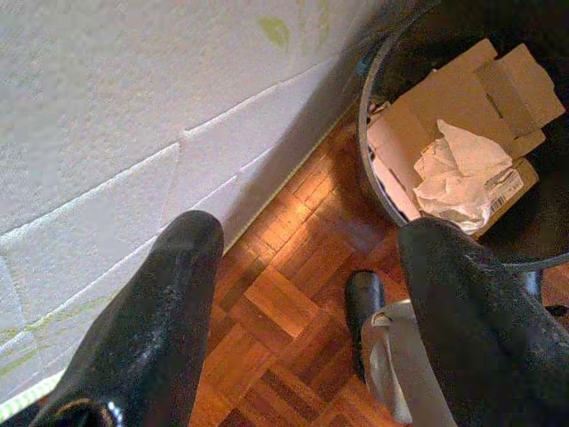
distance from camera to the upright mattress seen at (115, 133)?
17.6 centimetres.
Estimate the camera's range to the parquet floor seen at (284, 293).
Estimated at 63.2 centimetres.
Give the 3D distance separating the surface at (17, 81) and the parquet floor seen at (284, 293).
Just about 55.0 centimetres.
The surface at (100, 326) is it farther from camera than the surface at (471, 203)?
Nope.
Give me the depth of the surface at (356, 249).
That's 61.7 centimetres.
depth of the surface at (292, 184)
Roughly 62.6 centimetres.
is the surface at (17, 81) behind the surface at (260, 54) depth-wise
Nope.
